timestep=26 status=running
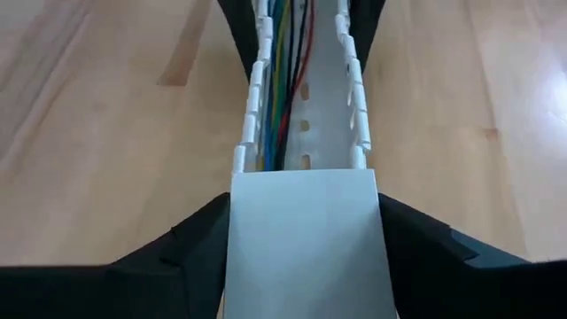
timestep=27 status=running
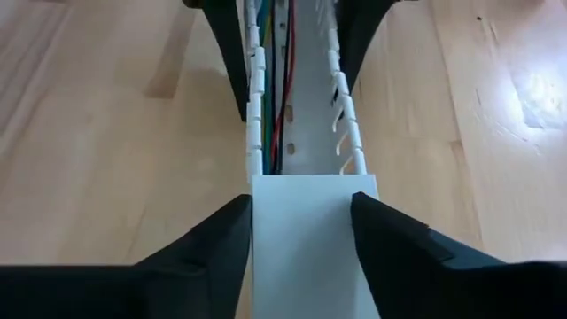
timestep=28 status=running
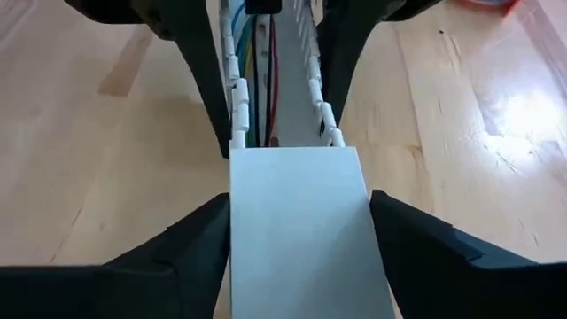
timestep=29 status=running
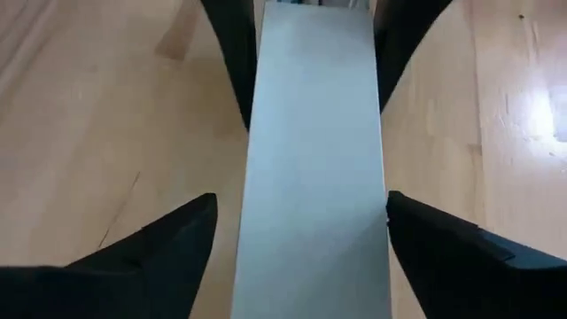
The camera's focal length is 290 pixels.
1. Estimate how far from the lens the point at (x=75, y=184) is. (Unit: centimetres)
14.6
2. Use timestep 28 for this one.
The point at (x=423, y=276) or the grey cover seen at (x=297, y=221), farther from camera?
grey cover seen at (x=297, y=221)
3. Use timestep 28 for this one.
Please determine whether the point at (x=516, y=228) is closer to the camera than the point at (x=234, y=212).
no
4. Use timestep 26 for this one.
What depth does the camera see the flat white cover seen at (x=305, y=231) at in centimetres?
9.3
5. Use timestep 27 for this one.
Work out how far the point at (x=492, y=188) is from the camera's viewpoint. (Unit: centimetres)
16.1
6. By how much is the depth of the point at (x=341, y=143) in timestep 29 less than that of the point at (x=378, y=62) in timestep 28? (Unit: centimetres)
9.9
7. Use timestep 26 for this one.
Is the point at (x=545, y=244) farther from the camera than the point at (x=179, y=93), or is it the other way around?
point at (x=179, y=93)
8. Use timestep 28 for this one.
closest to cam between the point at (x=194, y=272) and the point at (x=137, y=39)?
point at (x=194, y=272)
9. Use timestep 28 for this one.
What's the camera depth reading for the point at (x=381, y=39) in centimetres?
20.2
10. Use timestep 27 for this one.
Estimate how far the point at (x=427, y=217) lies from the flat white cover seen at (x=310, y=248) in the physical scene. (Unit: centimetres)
8.3
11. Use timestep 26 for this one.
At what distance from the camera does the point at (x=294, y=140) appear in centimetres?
13.6
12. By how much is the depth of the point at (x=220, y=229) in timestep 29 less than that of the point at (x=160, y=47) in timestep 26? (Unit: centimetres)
5.6
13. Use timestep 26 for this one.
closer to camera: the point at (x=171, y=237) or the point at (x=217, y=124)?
point at (x=171, y=237)
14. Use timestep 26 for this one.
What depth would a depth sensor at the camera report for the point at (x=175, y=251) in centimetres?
6.3
